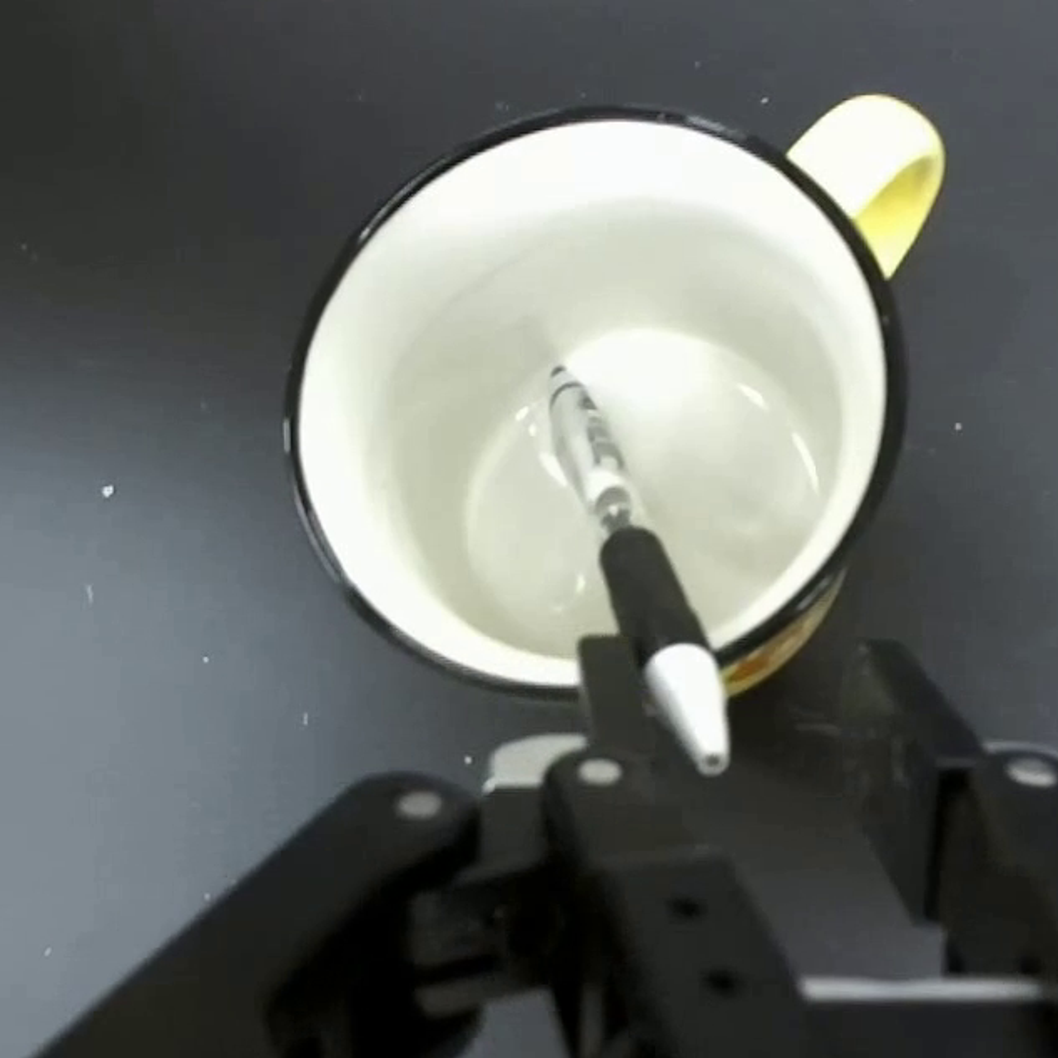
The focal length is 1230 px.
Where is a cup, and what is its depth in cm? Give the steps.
Location: (635, 249)
Edges: (288, 393), (903, 393)
Size in pixels = 903 − 288 = 615 px
Real size ≈ 9.5 cm
Depth = focal length × real size ÷ size in pixels = 1230 × 9.5 ÷ 615 = 19.0 cm
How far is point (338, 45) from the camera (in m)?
0.315
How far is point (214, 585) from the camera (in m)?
0.292
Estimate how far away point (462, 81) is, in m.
0.305
